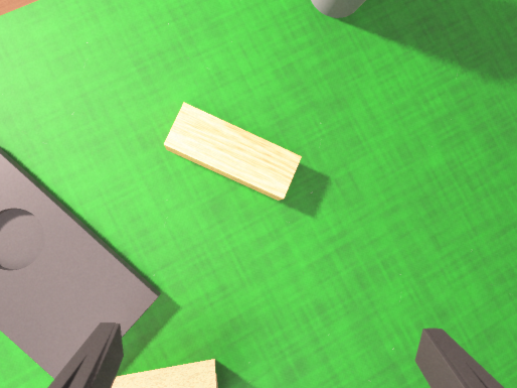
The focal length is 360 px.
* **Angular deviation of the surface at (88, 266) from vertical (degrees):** 90
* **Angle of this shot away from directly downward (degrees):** 10
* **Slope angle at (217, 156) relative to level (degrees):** 0
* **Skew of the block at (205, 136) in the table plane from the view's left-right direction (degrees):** 24
